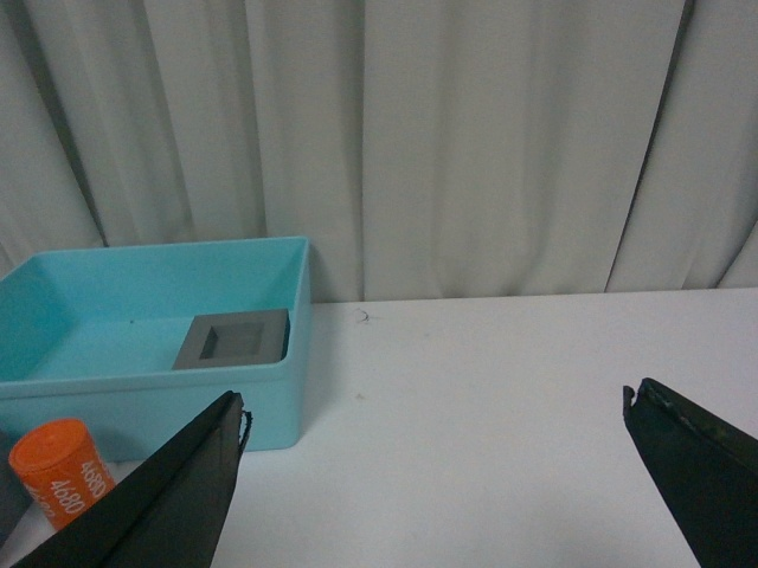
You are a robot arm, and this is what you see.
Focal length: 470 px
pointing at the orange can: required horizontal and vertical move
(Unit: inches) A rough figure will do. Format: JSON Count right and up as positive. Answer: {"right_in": -9, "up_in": -8}
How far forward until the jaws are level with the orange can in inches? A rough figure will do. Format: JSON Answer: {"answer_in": 5}
